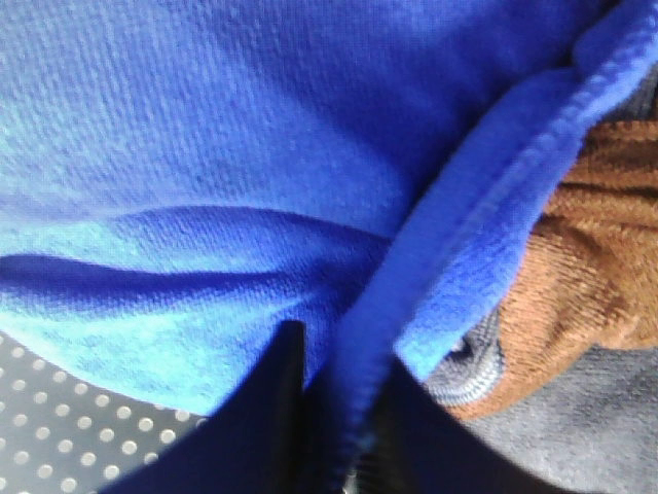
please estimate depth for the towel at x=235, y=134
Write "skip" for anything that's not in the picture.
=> 3.6 inches
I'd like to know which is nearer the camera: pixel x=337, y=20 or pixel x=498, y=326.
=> pixel x=337, y=20
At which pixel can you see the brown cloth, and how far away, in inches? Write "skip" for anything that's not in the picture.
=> x=596, y=237, 5.2 inches
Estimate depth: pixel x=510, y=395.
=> 6.1 inches
